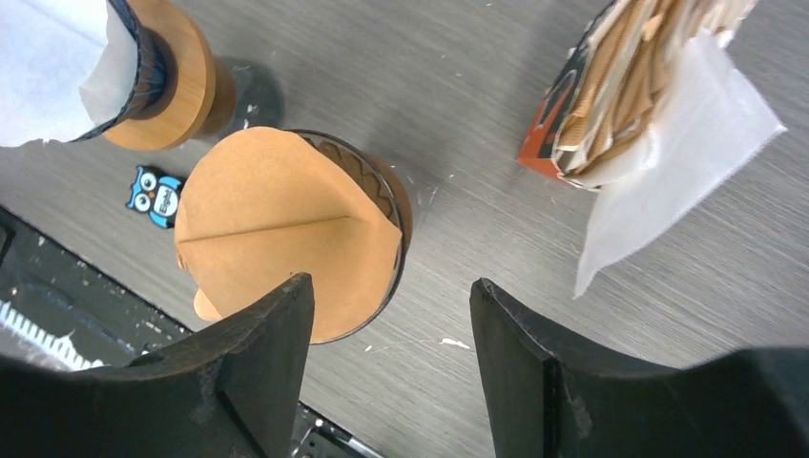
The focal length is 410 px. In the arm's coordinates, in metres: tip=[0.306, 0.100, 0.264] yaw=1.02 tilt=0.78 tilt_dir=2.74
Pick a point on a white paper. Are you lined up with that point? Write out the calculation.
White paper: at (715, 126)
Spot straight below the gripper: (406, 263)
Gap right in the picture ≈ 0.129 m
Gap up in the picture ≈ 0.060 m
Picture right, in the arm's axes = (cos(yaw), sin(yaw)) = (cos(1.02), sin(1.02)) = (0.523, 0.852)
Picture up, in the arm's axes = (-sin(yaw), cos(yaw)) = (-0.852, 0.523)
Move = gap right * picture right + gap up * picture up = 0.129 * (0.523, 0.852) + 0.060 * (-0.852, 0.523) = (0.016, 0.141) m
Goal = tip + move = (0.306, 0.100) + (0.016, 0.141) = (0.322, 0.241) m
Length of the move = sqrt(0.016^2 + 0.141^2) = 0.142 m
Lined up (within 0.02 m)? 0.142 >= 0.02, so no
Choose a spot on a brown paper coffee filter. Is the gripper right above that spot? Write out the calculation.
Brown paper coffee filter: at (279, 218)
Spot straight below the gripper: (406, 263)
Gap right in the picture ≈ -0.055 m
Gap up in the picture ≈ 0.021 m
Picture right, in the arm's axes = (cos(yaw), sin(yaw)) = (cos(1.02), sin(1.02)) = (0.523, 0.852)
Picture up, in the arm's axes = (-sin(yaw), cos(yaw)) = (-0.852, 0.523)
Move = gap right * picture right + gap up * picture up = -0.055 * (0.523, 0.852) + 0.021 * (-0.852, 0.523) = (-0.047, -0.036) m
Goal = tip + move = (0.306, 0.100) + (-0.047, -0.036) = (0.259, 0.064) m
Length of the move = sqrt((-0.047)^2 + (-0.036)^2) = 0.059 m
Lined up (within 0.02 m)? 0.059 >= 0.02, so no
